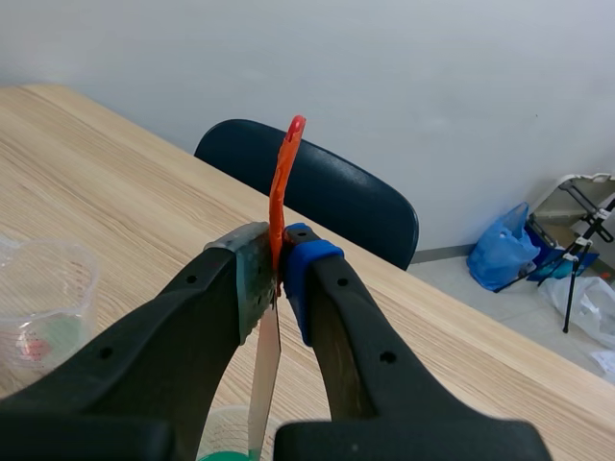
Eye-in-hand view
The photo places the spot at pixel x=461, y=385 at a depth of 0.44 metres.
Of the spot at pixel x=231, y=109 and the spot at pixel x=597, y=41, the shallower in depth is the spot at pixel x=231, y=109.
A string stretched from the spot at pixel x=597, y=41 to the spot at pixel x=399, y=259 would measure 1.33 metres.
